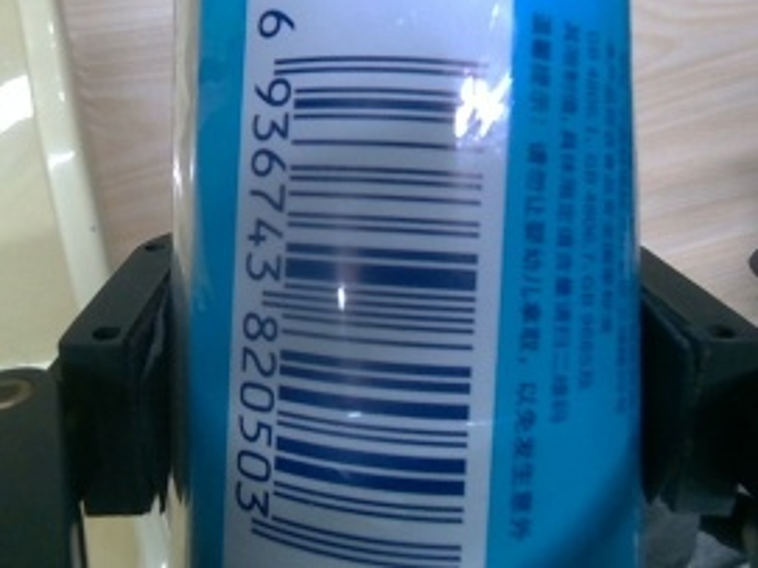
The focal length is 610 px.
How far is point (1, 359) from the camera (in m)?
0.296
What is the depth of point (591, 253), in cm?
6.4
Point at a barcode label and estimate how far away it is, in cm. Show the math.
Position in the image: (376, 96)
Edges: (240, 255), (499, 268)
Apparent span = sqrt((499 - 240)^2 + (268 - 255)^2) = 259 px
Actual span: about 2.6 cm
Distance = focal length * actual span / apparent span = 610 * 2.6 / 259 = 6.1 cm
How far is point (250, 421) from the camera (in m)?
0.064
